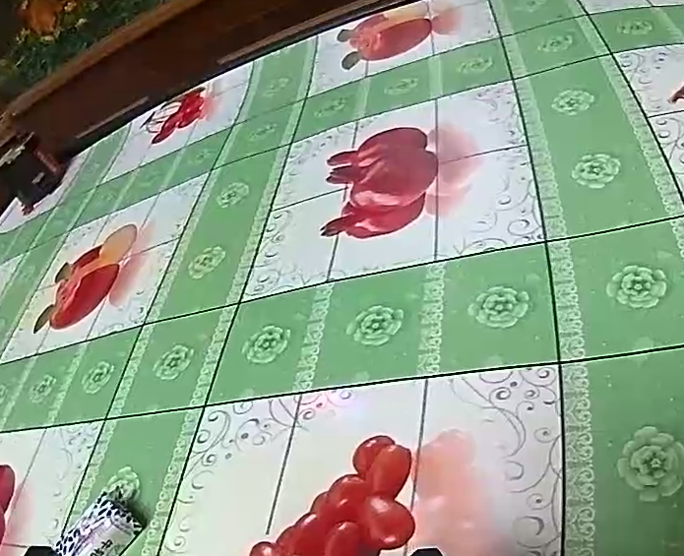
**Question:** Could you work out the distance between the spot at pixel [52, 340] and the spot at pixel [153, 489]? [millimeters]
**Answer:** It comes to 168 mm.

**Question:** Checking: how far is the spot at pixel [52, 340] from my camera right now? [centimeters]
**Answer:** 35 cm.

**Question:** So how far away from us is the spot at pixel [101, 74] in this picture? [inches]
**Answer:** Looks like 47 in.

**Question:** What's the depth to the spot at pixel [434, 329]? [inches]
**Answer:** 9 in or so.

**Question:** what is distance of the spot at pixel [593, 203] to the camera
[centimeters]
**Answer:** 23 cm or so.

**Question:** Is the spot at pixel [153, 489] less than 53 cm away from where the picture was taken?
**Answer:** Yes

